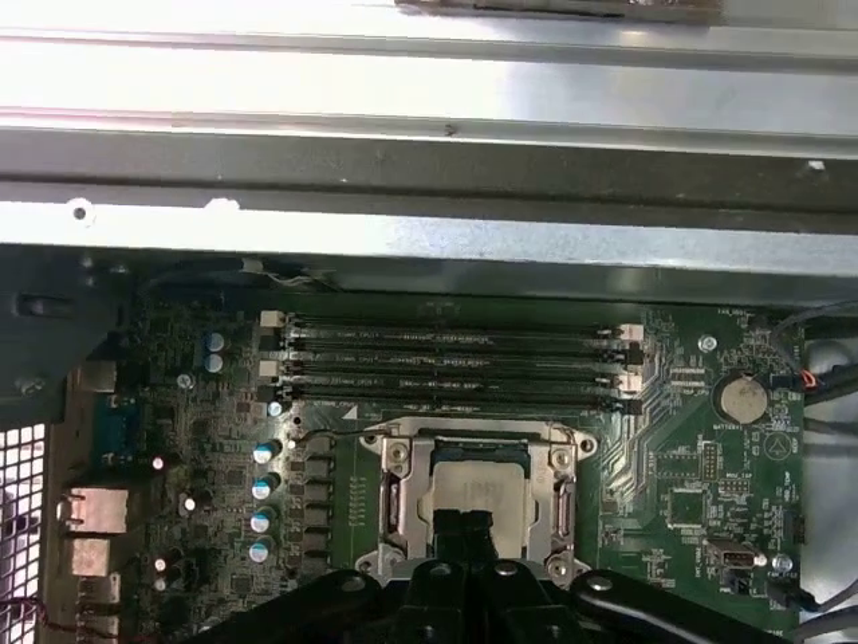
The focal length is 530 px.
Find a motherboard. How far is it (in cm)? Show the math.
Position in the image: (304, 425)
Edges: (94, 467), (800, 457)
Size in pixels = sqrt((800 - 94)^2 + (467 - 457)^2) = 706 px
Physical size ≈ 30.3 cm
Depth = focal length * physical size / size in pixels = 530 * 30.3 / 706 = 22.7 cm
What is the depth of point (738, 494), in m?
0.231
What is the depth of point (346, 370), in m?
0.231
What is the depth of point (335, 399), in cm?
23.0
